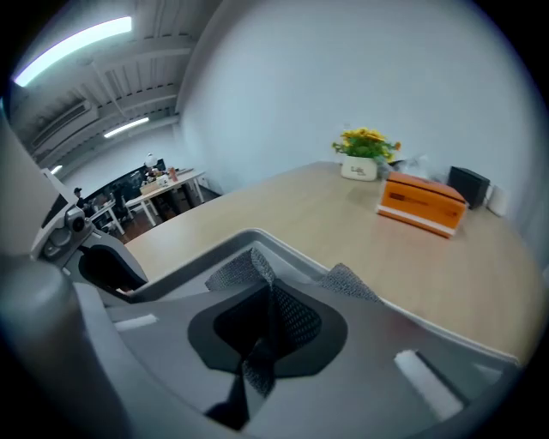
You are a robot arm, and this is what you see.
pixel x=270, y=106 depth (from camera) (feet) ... 2.6
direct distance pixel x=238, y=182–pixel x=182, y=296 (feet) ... 5.6
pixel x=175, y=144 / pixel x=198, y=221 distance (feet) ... 16.1
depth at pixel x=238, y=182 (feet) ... 5.5
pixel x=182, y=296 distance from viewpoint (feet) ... 0.4
